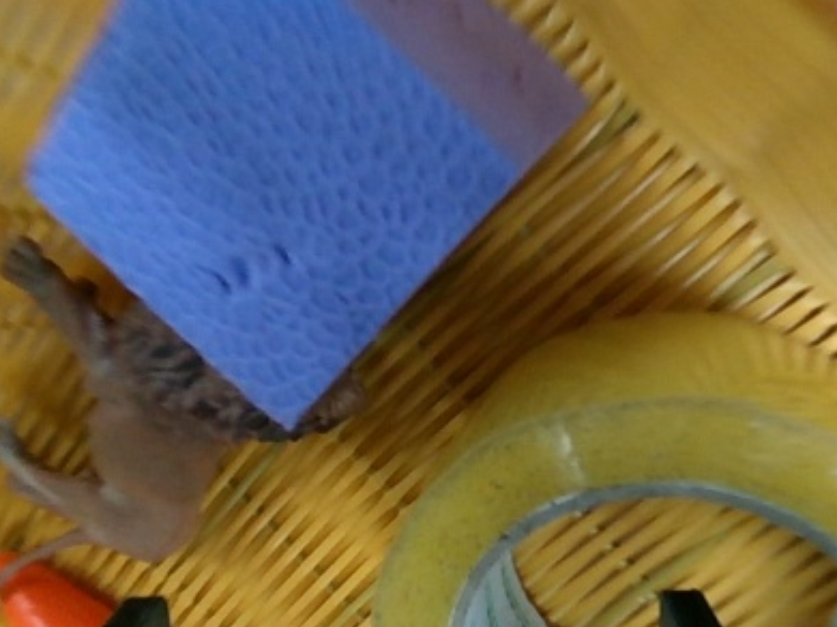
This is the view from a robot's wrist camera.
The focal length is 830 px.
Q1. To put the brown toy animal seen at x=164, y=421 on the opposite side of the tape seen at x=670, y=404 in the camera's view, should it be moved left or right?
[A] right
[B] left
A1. A

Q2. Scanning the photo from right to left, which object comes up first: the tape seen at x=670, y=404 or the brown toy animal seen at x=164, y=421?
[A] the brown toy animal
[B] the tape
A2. B

